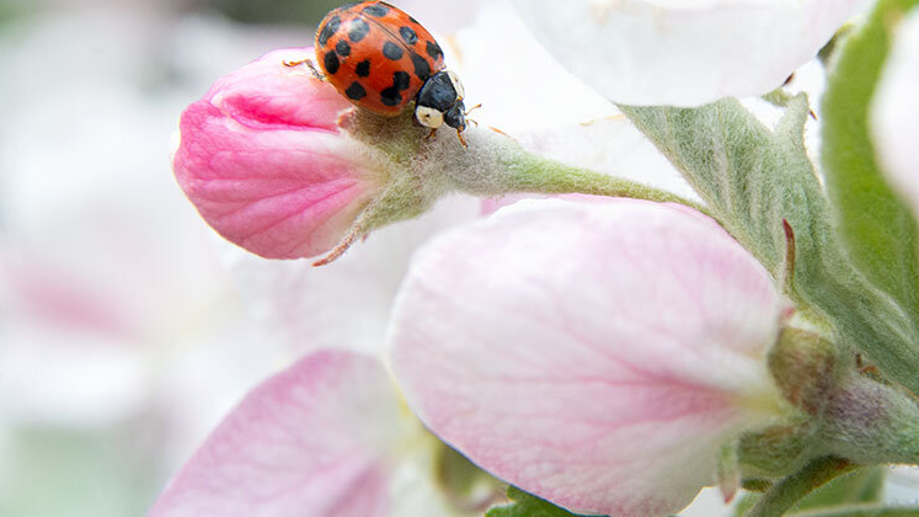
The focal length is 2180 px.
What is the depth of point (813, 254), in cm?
8.8
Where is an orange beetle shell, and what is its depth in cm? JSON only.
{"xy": [375, 56], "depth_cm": 9.1}
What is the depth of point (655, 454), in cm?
8.6
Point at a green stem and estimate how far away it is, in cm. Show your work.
Location: (541, 175)
Endpoints: (453, 160), (706, 211)
Apparent size = √((706 − 453)² + (211 − 160)²) = 258 px
True size ≈ 1.1 cm
Distance from the camera = focal length × true size / apparent size = 2180 × 1.1 / 258 = 9.3 cm
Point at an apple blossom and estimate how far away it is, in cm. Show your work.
Location: (591, 351)
Endpoints: (390, 324), (768, 374)
Apparent size = √((768 − 390)² + (374 − 324)²) = 381 px
True size ≈ 1.5 cm
Distance from the camera = focal length × true size / apparent size = 2180 × 1.5 / 381 = 8.6 cm
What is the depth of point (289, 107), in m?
0.092
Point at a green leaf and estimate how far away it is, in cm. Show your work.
Location: (856, 156)
Endpoints: (875, 5), (875, 283)
Apparent size = 283 − 5 = 278 px
True size ≈ 1.0 cm
Distance from the camera = focal length × true size / apparent size = 2180 × 1.0 / 278 = 7.8 cm
